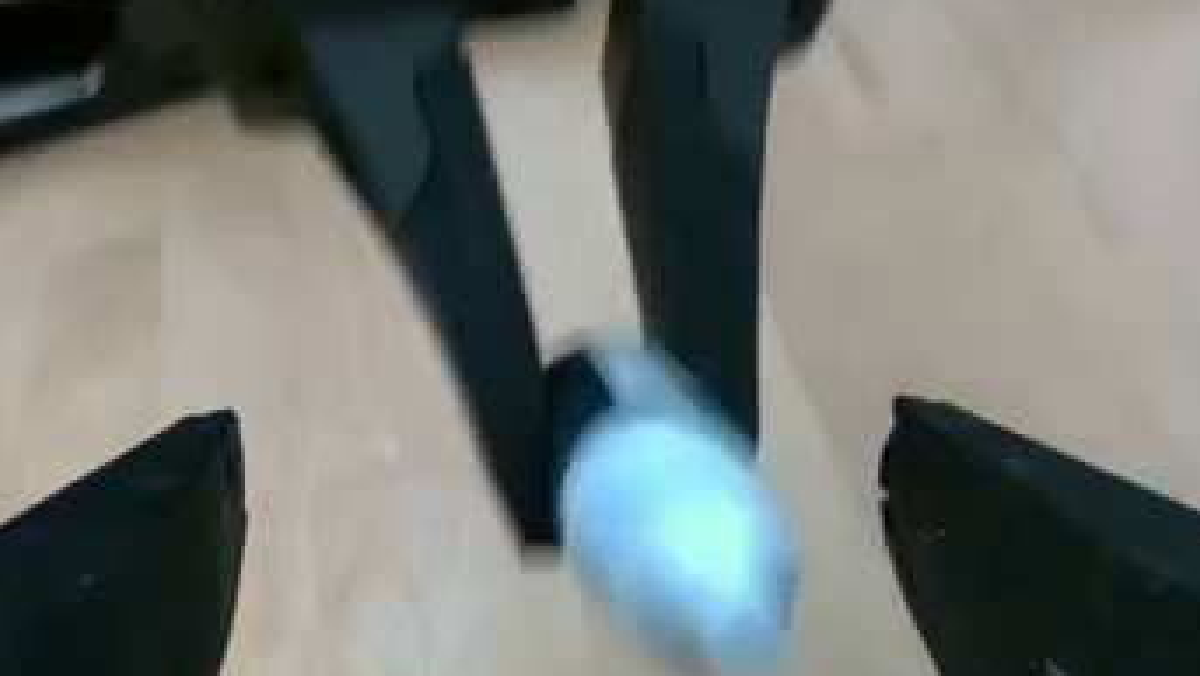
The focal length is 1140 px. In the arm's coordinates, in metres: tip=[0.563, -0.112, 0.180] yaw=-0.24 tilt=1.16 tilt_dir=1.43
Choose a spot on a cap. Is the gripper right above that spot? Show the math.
Cap: at (669, 537)
Where the gripper would land: (554, 433)
Offset right in the picture ≈ 0.010 m
Offset up in the picture ≈ -0.020 m
Picture right, in the arm's axes = (cos(yaw), sin(yaw)) = (cos(-0.24), sin(-0.24)) = (0.971, -0.238)
Picture up, in the arm's axes = (-sin(yaw), cos(yaw)) = (0.238, 0.971)
Move = offset right · picture right + offset up · picture up = 0.010 · (0.971, -0.238) + (-0.020) · (0.238, 0.971) = (0.005, -0.022) m
Goal = tip + move = (0.563, -0.112) + (0.005, -0.022) = (0.568, -0.134) m
Distance to move = √(0.005² + (-0.022)²) = 0.023 m
Lined up (within 0.02 m)? 0.023 ≥ 0.02, so no
